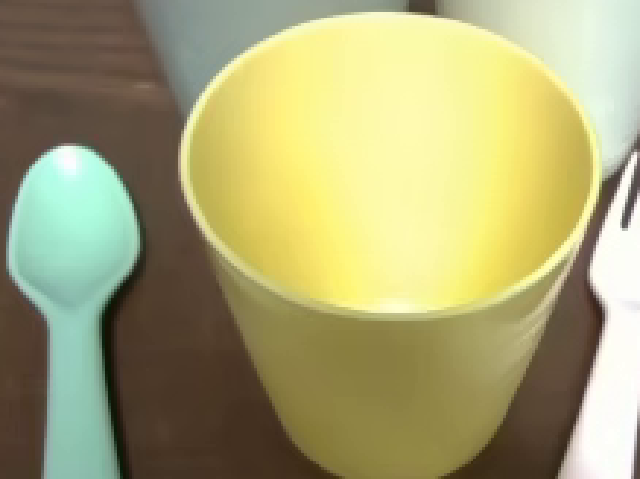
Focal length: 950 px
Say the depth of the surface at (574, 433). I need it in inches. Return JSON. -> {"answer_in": 8.7}
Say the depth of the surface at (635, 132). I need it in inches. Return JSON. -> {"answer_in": 10.6}
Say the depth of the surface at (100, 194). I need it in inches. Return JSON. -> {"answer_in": 10.5}
